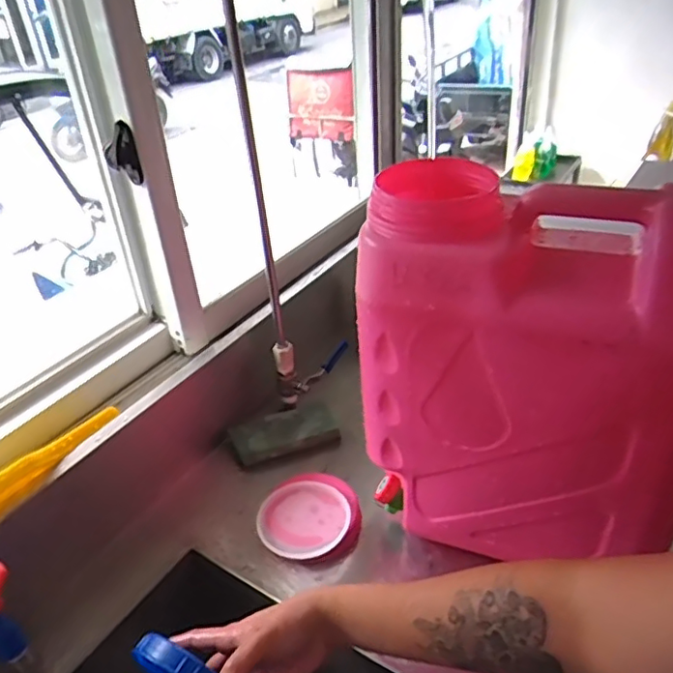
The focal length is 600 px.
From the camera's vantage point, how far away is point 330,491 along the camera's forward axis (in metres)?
0.748

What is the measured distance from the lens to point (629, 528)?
0.553 meters

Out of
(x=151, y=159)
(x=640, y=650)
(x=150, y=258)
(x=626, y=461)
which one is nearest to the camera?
(x=640, y=650)

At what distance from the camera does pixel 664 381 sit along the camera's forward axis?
1.536 feet

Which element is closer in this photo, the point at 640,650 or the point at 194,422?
the point at 640,650

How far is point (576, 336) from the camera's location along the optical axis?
477mm

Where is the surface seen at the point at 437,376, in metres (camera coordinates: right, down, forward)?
(0.093, 0.037, 0.550)

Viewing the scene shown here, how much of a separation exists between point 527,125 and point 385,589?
87.32 inches

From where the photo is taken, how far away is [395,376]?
56.8 cm

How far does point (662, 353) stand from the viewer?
17.99 inches

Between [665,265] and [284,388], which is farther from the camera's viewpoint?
[284,388]

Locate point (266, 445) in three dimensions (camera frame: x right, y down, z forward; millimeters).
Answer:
(-97, 151, 831)

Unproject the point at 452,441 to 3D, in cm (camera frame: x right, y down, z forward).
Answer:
(11.2, 10.1, 57.8)

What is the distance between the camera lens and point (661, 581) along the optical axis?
34.8 cm

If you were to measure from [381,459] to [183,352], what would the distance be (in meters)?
0.348

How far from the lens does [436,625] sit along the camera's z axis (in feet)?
1.525

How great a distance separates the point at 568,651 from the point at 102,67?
705 mm

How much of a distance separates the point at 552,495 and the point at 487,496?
0.210 ft

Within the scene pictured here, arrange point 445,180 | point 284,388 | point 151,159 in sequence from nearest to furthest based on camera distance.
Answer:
1. point 445,180
2. point 151,159
3. point 284,388

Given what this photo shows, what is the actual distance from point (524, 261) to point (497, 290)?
1.57 inches

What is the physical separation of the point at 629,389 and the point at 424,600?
0.774 feet

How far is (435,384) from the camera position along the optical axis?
0.555 meters

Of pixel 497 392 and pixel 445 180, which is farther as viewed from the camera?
pixel 445 180
